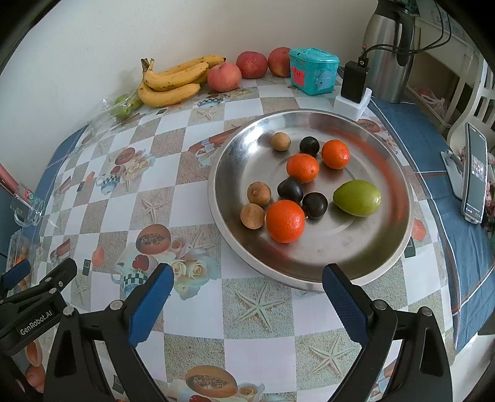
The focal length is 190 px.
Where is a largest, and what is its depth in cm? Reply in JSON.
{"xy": [285, 220], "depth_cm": 16.1}
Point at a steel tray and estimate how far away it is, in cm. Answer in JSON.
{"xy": [365, 257], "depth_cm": 16.2}
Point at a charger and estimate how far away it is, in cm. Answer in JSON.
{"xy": [354, 83], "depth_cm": 21.1}
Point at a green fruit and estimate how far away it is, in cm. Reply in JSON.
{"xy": [356, 198], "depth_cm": 16.6}
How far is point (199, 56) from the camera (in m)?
0.359
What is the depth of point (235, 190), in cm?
21.5
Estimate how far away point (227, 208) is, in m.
0.190
